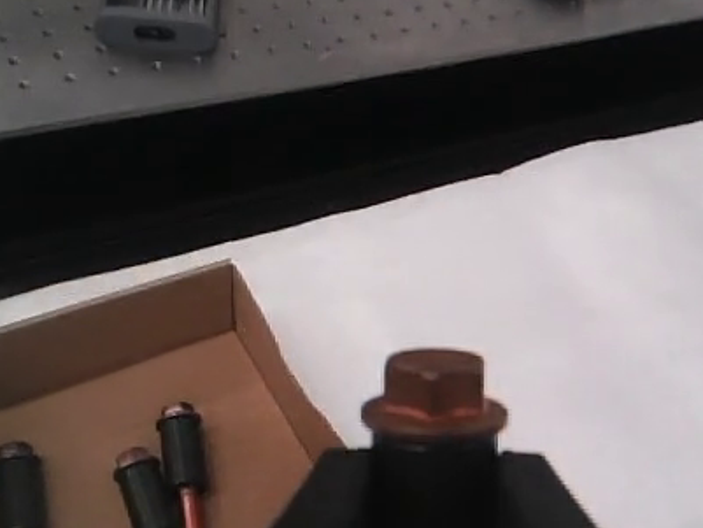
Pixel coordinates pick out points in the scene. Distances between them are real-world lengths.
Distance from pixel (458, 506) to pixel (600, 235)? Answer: 52.5 centimeters
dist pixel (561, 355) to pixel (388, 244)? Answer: 13.5 centimeters
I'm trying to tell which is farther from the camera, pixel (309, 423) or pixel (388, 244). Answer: Pixel (388, 244)
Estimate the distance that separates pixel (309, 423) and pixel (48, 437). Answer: 12.7 centimeters
